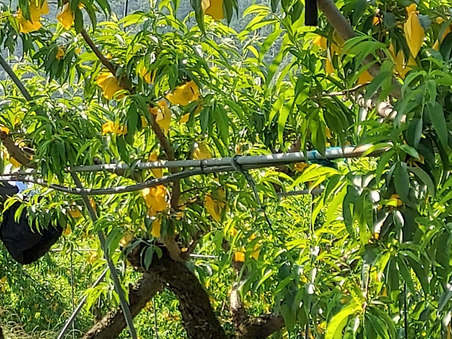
Depth of the tree branch at pixel (153, 120) from the viewer?
4.52 m
Is the camera more than 2.2 m away from the point at (133, 225)?
yes
Could you figure out which of the point at (365, 318) and the point at (203, 185) is farther away?
the point at (203, 185)
Where along the depth axis is the point at (93, 127), counting from the camera?
4.88 m
Say how far the tree branch at pixel (153, 120) is from the point at (203, 185).
0.47 m
